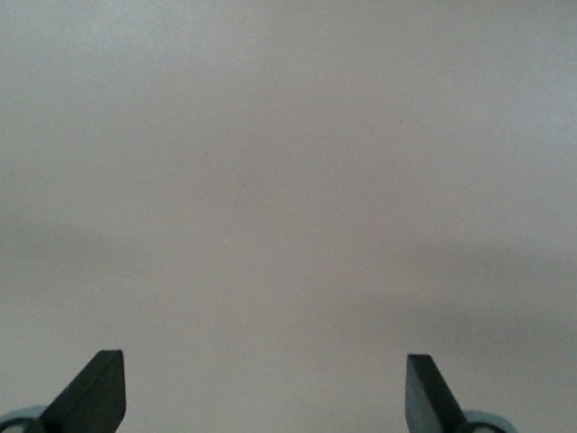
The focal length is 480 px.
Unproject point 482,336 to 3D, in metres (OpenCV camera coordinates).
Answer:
(0.227, 0.141, 0.563)

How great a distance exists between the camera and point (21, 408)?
0.629 meters

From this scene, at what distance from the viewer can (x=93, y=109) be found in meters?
0.539

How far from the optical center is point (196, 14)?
20.03 inches

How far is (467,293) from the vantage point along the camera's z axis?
1.815 ft

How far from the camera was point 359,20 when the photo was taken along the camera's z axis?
0.498 metres

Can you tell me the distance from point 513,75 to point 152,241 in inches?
17.49

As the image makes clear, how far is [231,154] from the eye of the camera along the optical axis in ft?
1.768

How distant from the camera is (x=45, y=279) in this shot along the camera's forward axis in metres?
0.589

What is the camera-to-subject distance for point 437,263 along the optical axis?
54.8 cm

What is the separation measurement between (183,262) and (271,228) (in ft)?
0.368

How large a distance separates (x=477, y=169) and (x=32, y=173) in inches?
19.96

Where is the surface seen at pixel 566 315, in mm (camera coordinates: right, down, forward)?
(321, 115, 550)

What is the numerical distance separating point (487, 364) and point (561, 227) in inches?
7.15

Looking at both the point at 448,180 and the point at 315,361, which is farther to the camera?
the point at 315,361

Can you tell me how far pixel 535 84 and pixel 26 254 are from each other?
24.16 inches

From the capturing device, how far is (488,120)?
510 mm

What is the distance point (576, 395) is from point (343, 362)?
28.0cm

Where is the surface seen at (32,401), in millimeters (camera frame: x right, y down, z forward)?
(-323, 233, 626)

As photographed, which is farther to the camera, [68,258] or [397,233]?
[68,258]
